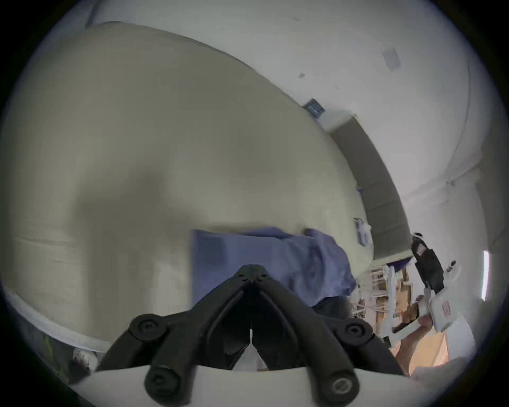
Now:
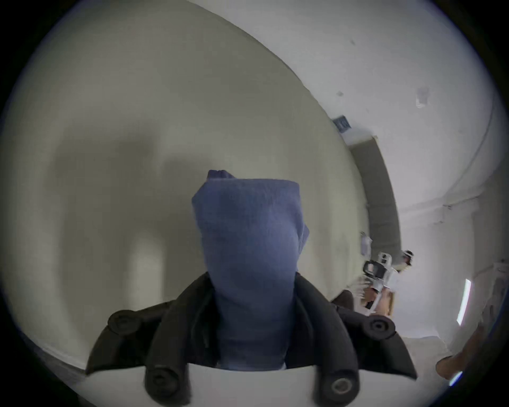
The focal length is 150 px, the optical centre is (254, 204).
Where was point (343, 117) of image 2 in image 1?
[313, 100]
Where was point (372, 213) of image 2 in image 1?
[366, 196]
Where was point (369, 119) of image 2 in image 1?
[343, 98]
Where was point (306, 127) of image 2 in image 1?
[237, 94]
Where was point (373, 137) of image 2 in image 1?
[352, 117]
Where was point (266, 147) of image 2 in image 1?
[148, 101]
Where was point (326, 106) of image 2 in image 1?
[291, 91]
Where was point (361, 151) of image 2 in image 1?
[342, 133]
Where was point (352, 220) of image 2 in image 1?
[332, 198]
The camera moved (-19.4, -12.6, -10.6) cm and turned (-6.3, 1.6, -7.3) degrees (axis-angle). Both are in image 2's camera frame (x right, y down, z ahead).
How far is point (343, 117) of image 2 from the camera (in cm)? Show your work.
Same point in image 1: (313, 100)
Lens distortion: too large to triangulate
Estimated depth ~ 98.8 cm
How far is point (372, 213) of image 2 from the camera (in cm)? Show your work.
Same point in image 1: (366, 196)
Lens distortion: too large to triangulate
Estimated depth ~ 97.4 cm
